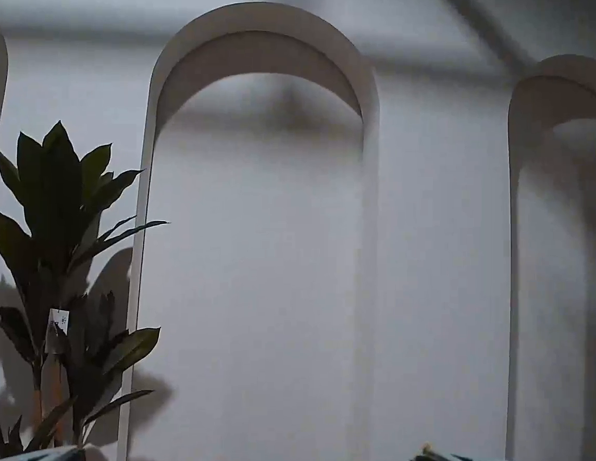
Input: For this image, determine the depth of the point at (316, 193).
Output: 77 in
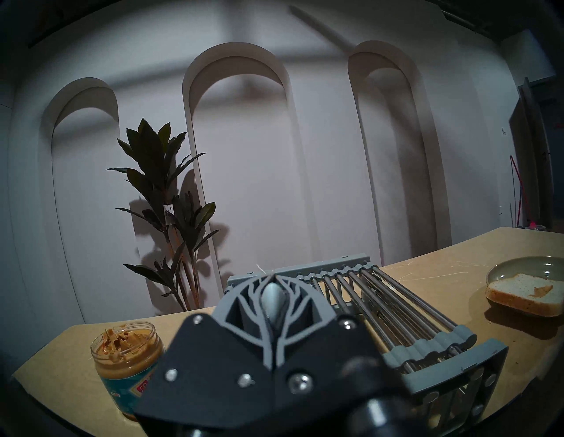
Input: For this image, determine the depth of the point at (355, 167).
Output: 64 in
